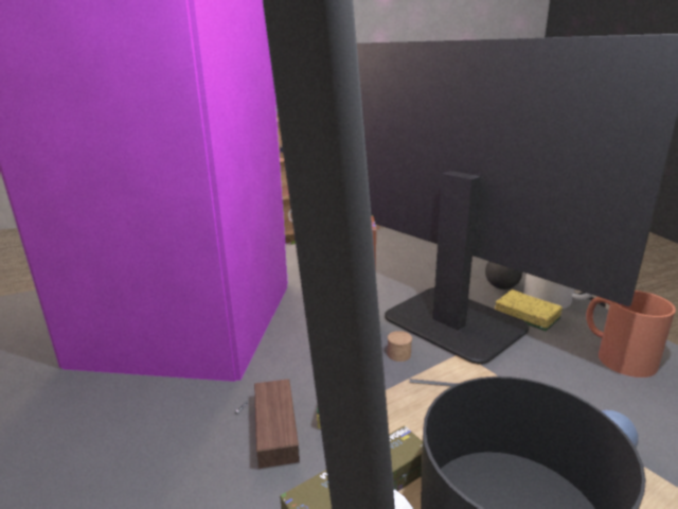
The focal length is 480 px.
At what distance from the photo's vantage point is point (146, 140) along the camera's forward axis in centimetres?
60.8

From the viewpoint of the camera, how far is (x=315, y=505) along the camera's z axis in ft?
1.627

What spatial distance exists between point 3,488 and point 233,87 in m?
0.574

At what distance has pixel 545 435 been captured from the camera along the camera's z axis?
22.25 inches

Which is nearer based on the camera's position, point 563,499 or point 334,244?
point 334,244

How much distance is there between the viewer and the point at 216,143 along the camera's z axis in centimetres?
61.7

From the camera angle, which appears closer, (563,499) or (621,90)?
(563,499)

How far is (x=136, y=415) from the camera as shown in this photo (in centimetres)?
68.0

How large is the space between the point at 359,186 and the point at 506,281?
0.788 m

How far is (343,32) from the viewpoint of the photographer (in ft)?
0.750

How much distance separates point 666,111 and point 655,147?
0.041m

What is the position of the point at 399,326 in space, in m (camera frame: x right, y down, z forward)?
(0.110, 0.129, 0.872)

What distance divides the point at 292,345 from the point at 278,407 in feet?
0.640

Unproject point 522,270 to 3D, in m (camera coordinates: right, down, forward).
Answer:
(0.284, 0.025, 0.747)

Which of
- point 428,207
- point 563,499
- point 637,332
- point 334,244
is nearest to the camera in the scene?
point 334,244

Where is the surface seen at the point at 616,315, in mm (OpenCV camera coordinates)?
(419, 92, 729)

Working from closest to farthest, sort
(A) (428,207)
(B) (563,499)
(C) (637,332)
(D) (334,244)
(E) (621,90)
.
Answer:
1. (D) (334,244)
2. (B) (563,499)
3. (E) (621,90)
4. (C) (637,332)
5. (A) (428,207)

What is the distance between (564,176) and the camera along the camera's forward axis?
659 millimetres

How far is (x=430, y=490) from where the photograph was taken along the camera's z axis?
18.20 inches

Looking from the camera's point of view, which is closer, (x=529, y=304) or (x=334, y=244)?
(x=334, y=244)

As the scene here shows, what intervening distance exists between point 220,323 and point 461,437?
0.363m

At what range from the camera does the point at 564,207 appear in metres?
0.671

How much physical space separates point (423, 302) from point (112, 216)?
1.865 feet
